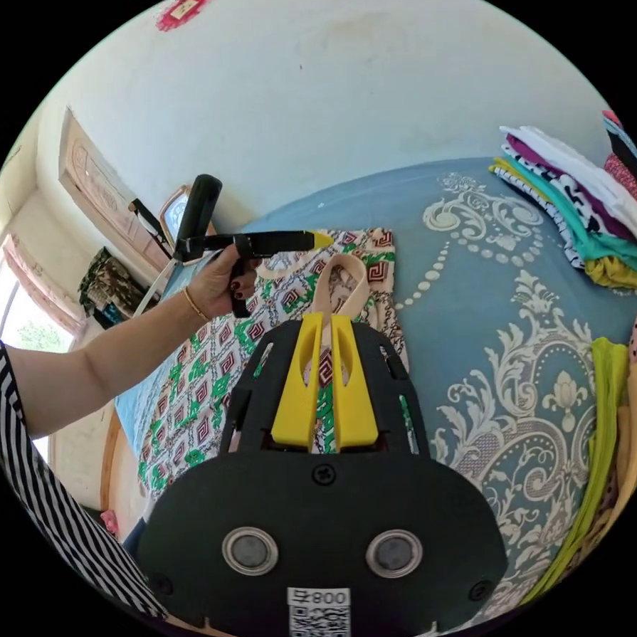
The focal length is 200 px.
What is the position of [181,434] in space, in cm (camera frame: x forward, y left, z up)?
(27.1, 24.6, -20.6)

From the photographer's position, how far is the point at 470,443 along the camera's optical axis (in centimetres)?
11.5

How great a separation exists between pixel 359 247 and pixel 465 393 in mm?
258

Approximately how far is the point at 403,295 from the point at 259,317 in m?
0.238

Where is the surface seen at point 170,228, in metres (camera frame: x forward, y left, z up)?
(0.781, 0.744, 0.453)

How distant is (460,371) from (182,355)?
0.530 meters

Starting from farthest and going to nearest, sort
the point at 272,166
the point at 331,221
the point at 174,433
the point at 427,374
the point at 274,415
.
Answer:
the point at 272,166, the point at 331,221, the point at 174,433, the point at 427,374, the point at 274,415

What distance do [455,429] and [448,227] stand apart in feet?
0.917

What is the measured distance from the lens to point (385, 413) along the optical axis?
0.210ft

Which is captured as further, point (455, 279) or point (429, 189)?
point (429, 189)

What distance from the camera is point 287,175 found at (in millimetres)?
554

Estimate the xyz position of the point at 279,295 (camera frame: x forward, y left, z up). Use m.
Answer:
(0.348, 0.070, 0.041)

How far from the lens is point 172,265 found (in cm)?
86.2

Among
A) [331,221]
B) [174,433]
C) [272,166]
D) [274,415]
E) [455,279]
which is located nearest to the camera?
[274,415]

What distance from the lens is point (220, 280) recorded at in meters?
0.223

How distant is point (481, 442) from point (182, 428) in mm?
429

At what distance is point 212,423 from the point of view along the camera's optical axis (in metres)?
0.256

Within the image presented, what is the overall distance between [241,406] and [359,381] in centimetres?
4.7

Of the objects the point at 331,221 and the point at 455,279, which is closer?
the point at 455,279

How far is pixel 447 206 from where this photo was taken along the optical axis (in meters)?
0.276

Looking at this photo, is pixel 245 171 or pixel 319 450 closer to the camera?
pixel 319 450

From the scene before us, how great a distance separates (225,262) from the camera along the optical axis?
0.694 ft

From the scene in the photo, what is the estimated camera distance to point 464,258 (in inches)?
8.35
